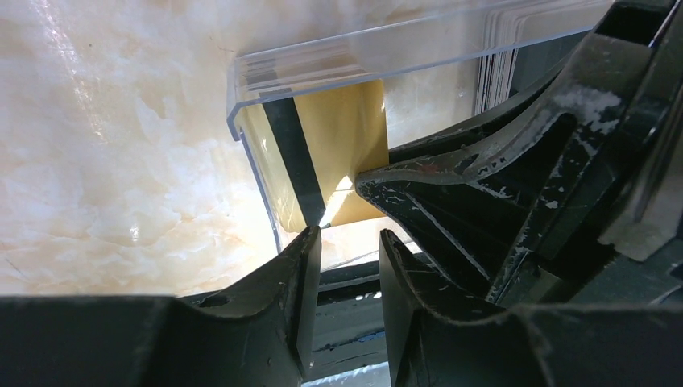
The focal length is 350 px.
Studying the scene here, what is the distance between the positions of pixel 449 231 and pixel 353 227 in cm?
12.5

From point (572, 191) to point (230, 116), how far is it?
102mm

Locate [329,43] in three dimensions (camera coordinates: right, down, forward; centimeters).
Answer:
(-0.9, -7.4, 17.2)

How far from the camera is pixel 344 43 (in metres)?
0.17

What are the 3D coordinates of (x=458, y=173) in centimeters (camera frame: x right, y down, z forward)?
(3.6, -0.6, 11.1)

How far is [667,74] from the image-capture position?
0.06 meters

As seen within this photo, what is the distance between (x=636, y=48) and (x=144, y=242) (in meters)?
0.24

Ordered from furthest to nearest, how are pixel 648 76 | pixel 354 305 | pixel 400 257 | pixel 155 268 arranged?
pixel 354 305
pixel 155 268
pixel 400 257
pixel 648 76

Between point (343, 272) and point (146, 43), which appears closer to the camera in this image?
point (146, 43)

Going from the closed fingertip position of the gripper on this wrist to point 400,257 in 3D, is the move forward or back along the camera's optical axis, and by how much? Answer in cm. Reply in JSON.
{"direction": "back", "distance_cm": 4.3}

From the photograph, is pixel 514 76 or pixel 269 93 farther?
pixel 514 76

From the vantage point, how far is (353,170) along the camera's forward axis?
6.33 inches

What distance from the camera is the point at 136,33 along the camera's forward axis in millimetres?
148

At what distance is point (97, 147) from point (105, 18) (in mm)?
61

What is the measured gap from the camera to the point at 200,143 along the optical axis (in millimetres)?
184

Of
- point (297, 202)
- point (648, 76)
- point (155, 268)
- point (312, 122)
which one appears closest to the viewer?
point (648, 76)

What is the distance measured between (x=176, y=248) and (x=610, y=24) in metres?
0.23

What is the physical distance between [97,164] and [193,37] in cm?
8.2

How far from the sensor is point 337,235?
9.95 inches

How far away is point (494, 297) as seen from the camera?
0.387ft

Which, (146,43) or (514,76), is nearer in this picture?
(146,43)

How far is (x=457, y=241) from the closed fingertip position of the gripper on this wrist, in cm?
4.5

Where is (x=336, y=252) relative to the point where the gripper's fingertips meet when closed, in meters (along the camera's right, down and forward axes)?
(-0.008, 0.025, 0.114)

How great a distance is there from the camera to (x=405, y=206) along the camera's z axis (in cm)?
14.8

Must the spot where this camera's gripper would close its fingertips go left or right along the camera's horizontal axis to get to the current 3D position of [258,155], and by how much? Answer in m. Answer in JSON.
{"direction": "left", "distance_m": 0.037}

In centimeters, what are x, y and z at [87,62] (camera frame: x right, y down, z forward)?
(-11.2, -5.7, 14.9)

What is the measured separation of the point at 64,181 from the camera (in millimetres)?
174
